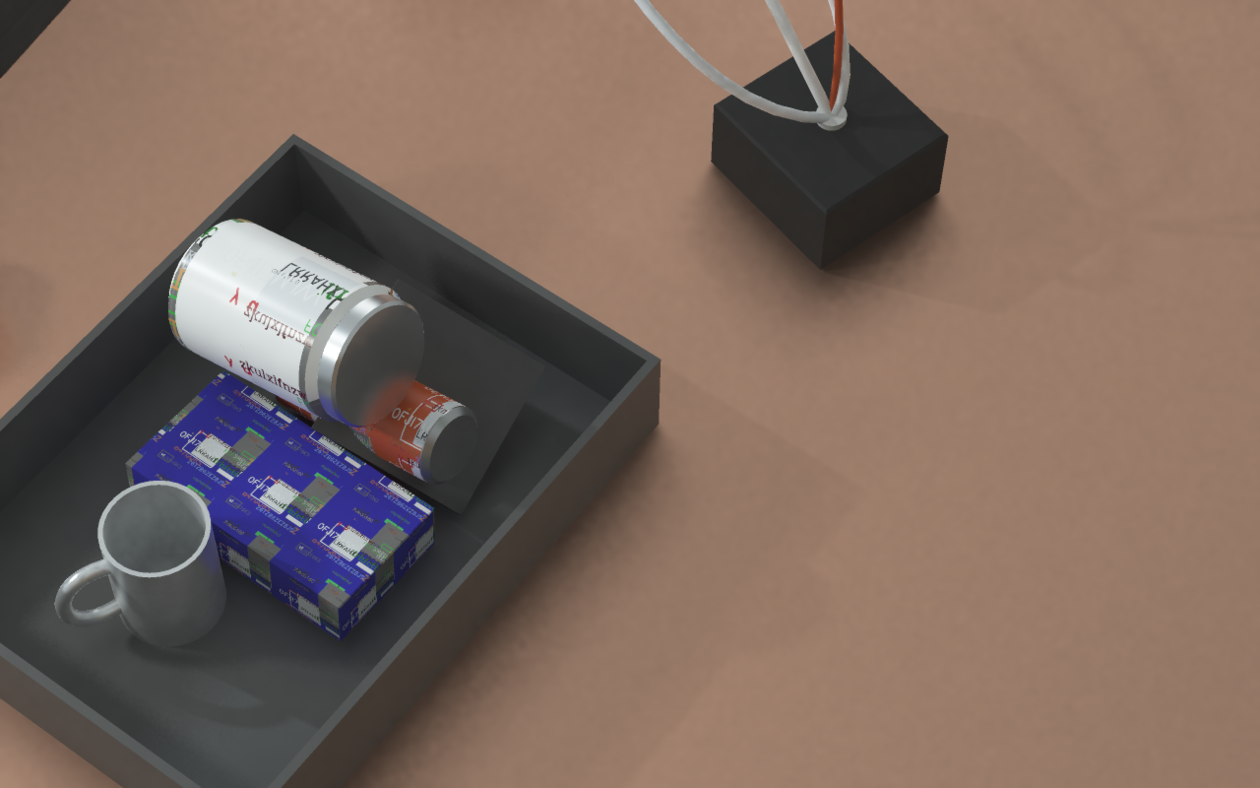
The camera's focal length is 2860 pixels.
What's the camera depth reading for the spot at (1209, 786), in m? Round it.
~1.7 m
From where this photo was taken, how far away is the jar at pixel (295, 323), in m? Round it.
~1.7 m
dist the spot at (32, 200) to the jar at pixel (295, 323), in m? Round it.
~0.3 m
What's the range from the camera to the mug at pixel (151, 545), in m? Round it.
~1.8 m
